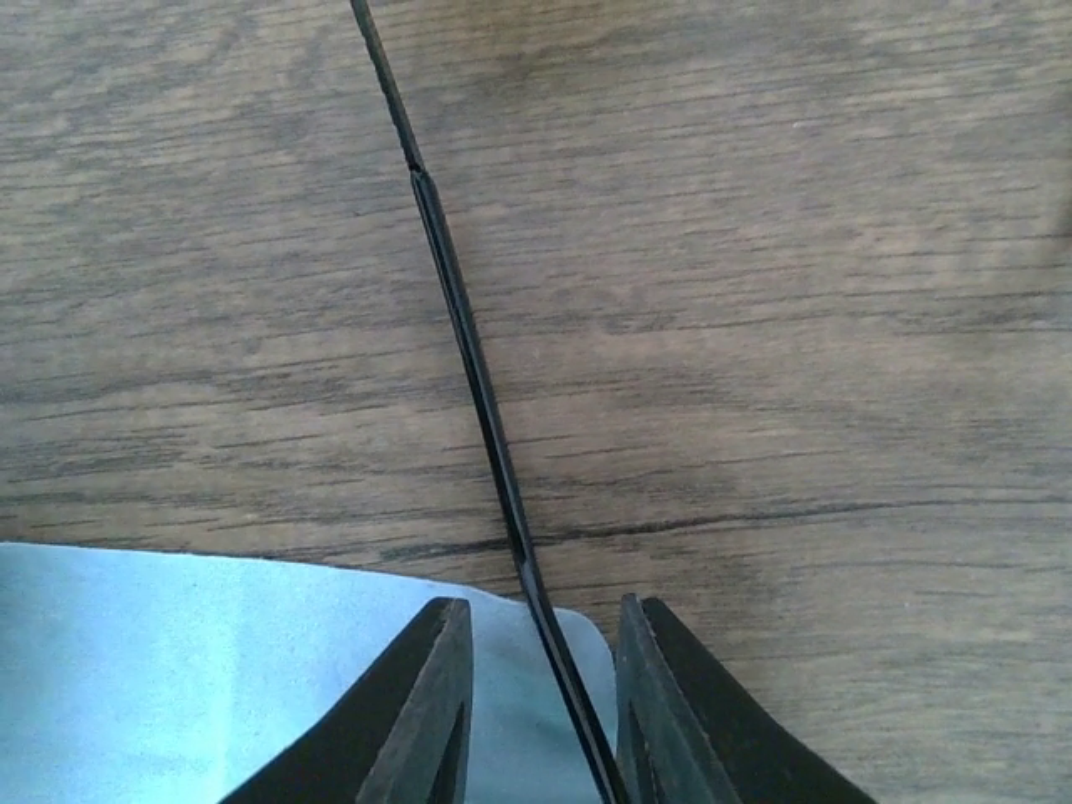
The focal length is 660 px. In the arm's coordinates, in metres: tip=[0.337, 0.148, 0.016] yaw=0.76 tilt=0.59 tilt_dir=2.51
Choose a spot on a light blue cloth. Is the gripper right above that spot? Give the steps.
Light blue cloth: at (161, 674)
Where the gripper would land: (547, 631)
Offset right in the picture ~ -0.064 m
Offset up in the picture ~ -0.009 m
Picture right, in the arm's axes = (cos(yaw), sin(yaw)) = (cos(0.76), sin(0.76)) = (0.725, 0.689)
Picture up, in the arm's axes = (-sin(yaw), cos(yaw)) = (-0.689, 0.725)
Move = offset right * picture right + offset up * picture up = -0.064 * (0.725, 0.689) + (-0.009) * (-0.689, 0.725) = (-0.040, -0.051) m
Goal = tip + move = (0.337, 0.148) + (-0.040, -0.051) = (0.297, 0.097) m
Distance to move = sqrt((-0.040)**2 + (-0.051)**2) = 0.065 m
Lined up (within 0.02 m)? 0.065 >= 0.02, so no
